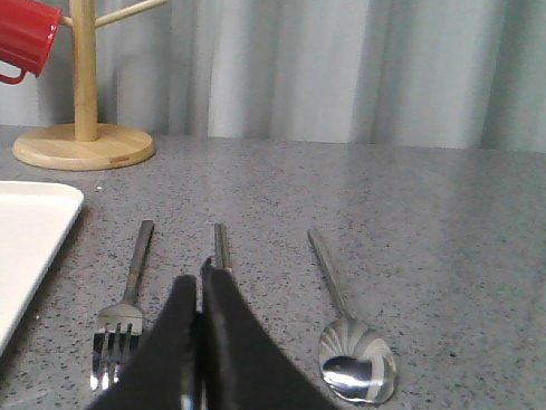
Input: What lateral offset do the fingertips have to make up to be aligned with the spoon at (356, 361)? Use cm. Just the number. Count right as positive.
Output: +7.7
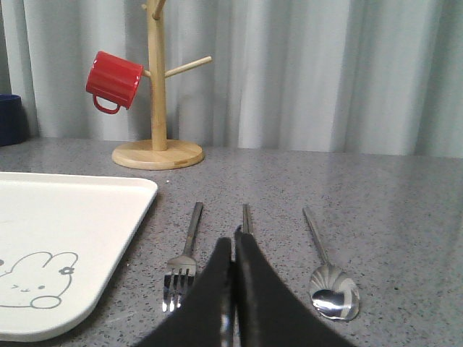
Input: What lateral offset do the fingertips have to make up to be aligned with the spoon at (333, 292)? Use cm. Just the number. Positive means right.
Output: +7.6
